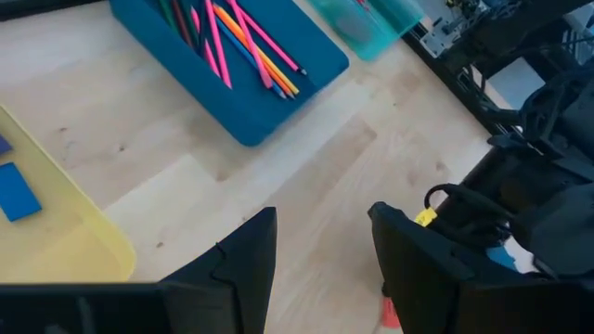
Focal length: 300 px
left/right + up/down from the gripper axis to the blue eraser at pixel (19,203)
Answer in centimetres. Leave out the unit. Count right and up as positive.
[-23.2, -5.0]
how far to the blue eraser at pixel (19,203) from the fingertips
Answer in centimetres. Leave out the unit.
26.3
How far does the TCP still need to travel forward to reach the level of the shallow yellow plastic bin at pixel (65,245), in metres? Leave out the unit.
0.109
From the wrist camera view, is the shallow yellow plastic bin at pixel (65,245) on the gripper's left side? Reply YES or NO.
YES
